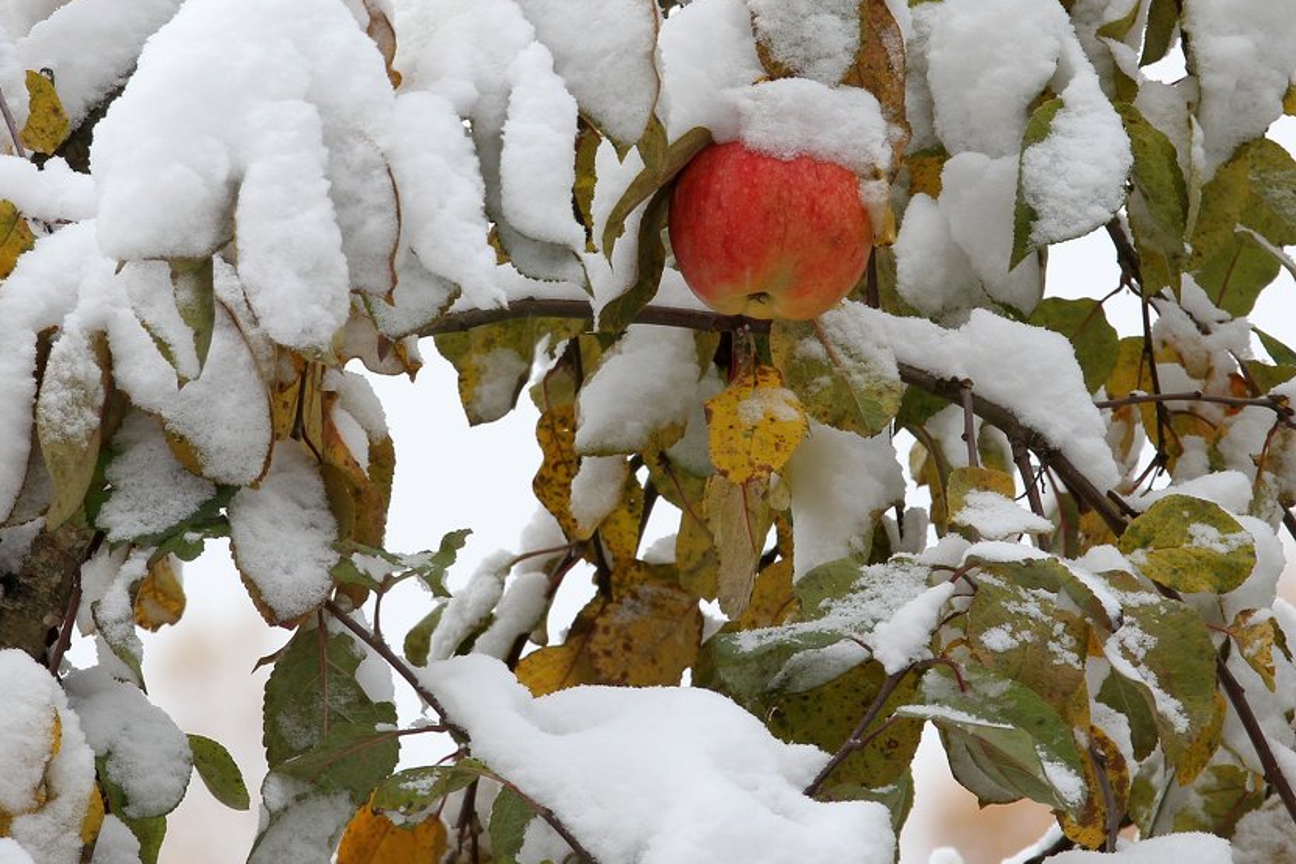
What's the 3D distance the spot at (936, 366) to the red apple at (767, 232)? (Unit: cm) Roughly 15.1 centimetres.
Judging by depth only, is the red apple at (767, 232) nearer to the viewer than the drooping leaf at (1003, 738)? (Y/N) N.
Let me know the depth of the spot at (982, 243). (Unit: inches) Roughly 42.6 inches.
